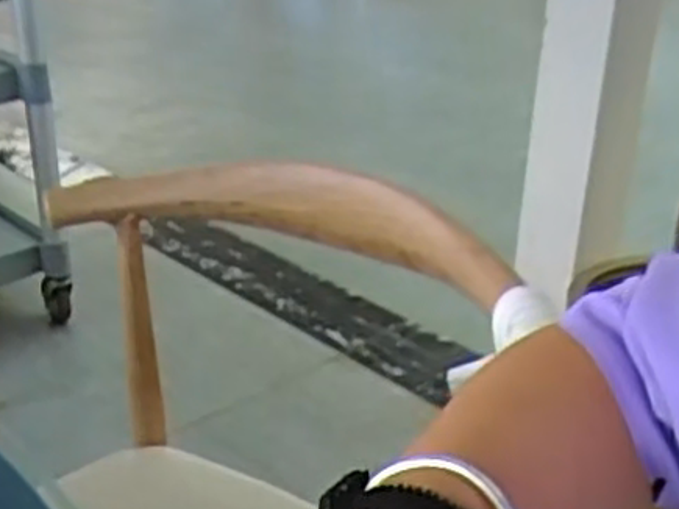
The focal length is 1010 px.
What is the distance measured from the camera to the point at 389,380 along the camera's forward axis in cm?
188.6

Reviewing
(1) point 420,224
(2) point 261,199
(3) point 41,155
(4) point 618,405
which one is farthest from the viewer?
(3) point 41,155

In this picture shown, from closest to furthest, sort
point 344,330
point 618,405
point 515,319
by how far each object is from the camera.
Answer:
point 618,405 < point 515,319 < point 344,330

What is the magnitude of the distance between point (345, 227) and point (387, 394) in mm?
1039

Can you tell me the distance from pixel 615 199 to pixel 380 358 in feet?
2.13

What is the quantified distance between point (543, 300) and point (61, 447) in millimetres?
1256

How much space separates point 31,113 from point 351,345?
729 mm

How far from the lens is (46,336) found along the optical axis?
2.08 m

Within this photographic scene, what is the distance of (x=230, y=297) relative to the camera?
2.12m

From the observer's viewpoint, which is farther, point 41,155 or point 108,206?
point 41,155

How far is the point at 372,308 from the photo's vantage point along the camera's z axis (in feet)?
7.22

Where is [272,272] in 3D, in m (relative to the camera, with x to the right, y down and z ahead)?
(-0.149, 0.040, 2.237)

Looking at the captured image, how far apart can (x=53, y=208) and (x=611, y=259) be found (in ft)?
2.73

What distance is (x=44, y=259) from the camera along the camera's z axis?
1.99m

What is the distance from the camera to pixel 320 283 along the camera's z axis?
7.311ft

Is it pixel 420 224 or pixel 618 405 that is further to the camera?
pixel 420 224

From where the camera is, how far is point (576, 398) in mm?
348

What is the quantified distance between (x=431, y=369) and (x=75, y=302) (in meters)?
0.74

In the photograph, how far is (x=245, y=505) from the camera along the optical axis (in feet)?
2.95

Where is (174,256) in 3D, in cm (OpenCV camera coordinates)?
(-37.2, 0.5, 226.7)

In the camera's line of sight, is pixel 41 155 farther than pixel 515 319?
Yes

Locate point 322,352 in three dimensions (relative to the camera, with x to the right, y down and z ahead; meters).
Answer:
(-0.034, 0.188, 1.955)

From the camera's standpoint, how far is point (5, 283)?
6.641 ft
